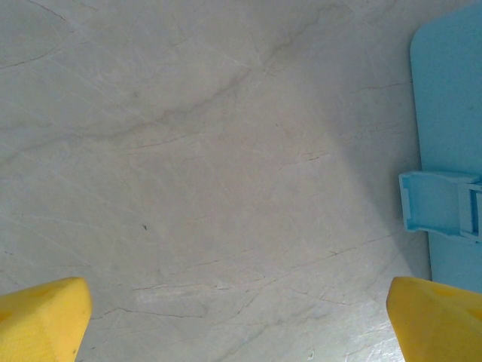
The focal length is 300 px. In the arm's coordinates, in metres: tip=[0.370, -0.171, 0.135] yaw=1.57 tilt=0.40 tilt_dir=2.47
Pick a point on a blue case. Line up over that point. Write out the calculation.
Blue case: pixel (452, 113)
Where the gripper would land: (194, 210)
Offset right in the picture ≈ 0.162 m
Offset up in the picture ≈ 0.064 m
Picture right, in the arm's axes = (cos(yaw), sin(yaw)) = (cos(1.57), sin(1.57)) = (0.001, 1.000)
Picture up, in the arm's axes = (-sin(yaw), cos(yaw)) = (-1.000, 0.001)
Move = offset right × picture right + offset up × picture up = 0.162 × (0.001, 1.000) + 0.064 × (-1.000, 0.001) = (-0.064, 0.162) m
Goal = tip + move = (0.370, -0.171) + (-0.064, 0.162) = (0.306, -0.009) m
Length of the move = √((-0.064)² + 0.162²) = 0.174 m
Lined up to begin with (within 0.02 m)? 0.174 ≥ 0.02, so no
